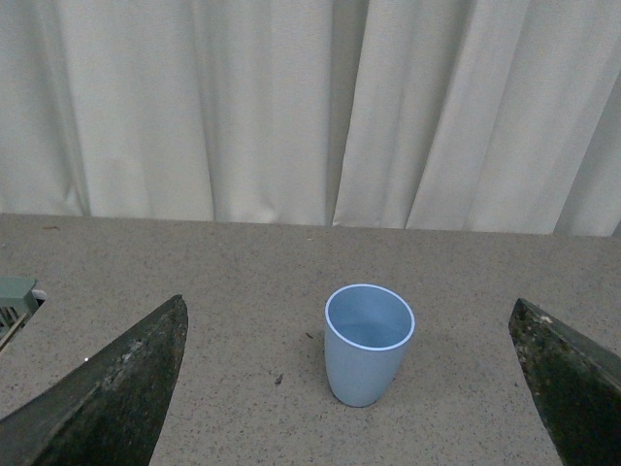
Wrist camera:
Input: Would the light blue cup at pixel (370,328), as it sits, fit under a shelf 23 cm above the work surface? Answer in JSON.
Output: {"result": true}
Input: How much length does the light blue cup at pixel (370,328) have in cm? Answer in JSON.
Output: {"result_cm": 11.5}
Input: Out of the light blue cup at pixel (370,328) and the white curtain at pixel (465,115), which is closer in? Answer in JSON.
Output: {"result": "light blue cup"}
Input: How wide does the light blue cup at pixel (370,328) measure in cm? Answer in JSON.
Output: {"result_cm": 7.2}
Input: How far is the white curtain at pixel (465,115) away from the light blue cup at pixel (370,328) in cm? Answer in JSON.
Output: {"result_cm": 35.0}
